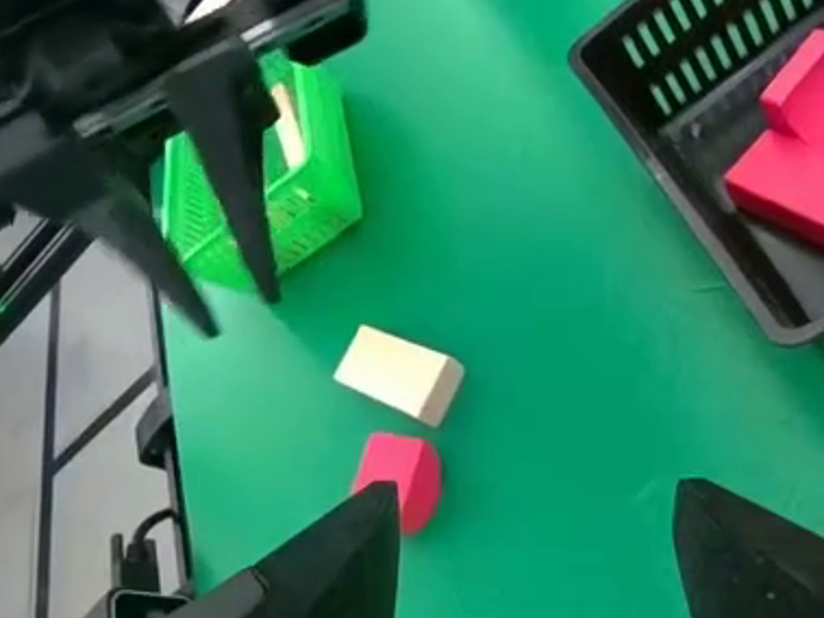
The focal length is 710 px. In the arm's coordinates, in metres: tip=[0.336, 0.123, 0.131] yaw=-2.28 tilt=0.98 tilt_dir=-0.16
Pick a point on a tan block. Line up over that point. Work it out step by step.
Tan block: at (398, 373)
Going straight down, the gripper lands at: (786, 603)
Error right in the image: about -0.139 m
Error up in the image: about 0.108 m
Image right, in the arm's axes = (cos(yaw), sin(yaw)) = (cos(-2.28), sin(-2.28)) = (-0.651, -0.759)
Image up, in the arm's axes = (-sin(yaw), cos(yaw)) = (0.759, -0.651)
Move = error right * image right + error up * image up = -0.139 * (-0.651, -0.759) + 0.108 * (0.759, -0.651) = (0.172, 0.035) m
Goal = tip + move = (0.336, 0.123) + (0.172, 0.035) = (0.508, 0.158) m
Distance to move = sqrt(0.172^2 + 0.035^2) = 0.176 m
Already lined up (within 0.02 m)? 0.176 >= 0.02, so no
